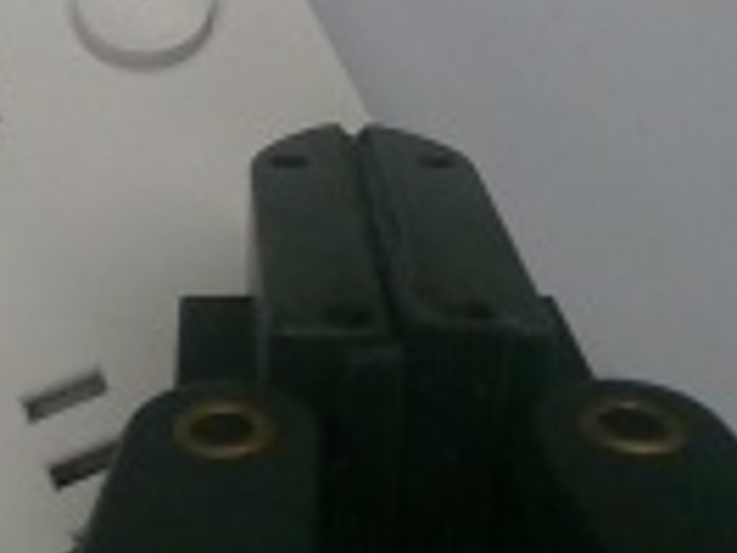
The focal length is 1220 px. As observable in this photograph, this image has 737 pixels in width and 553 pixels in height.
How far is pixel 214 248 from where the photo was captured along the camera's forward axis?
0.346ft

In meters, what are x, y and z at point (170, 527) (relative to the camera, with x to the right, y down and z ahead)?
(-0.011, 0.013, 0.064)

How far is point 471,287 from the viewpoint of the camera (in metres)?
0.079

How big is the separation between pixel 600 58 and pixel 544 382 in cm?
9.5

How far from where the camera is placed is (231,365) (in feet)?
0.275

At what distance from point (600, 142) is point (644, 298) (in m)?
0.021

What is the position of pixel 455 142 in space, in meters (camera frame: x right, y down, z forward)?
(0.010, -0.017, 0.155)

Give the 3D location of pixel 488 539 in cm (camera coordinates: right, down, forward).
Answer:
(0.7, 1.6, 8.0)

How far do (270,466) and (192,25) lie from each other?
0.059 meters

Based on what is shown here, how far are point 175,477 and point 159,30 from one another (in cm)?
5.9

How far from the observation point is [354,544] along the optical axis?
78mm

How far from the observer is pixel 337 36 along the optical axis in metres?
0.157

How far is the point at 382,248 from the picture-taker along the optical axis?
84mm

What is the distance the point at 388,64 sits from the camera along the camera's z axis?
157mm

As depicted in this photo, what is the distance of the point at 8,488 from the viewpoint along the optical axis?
0.099 m

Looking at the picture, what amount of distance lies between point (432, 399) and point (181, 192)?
43 mm

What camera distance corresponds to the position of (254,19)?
0.119 m
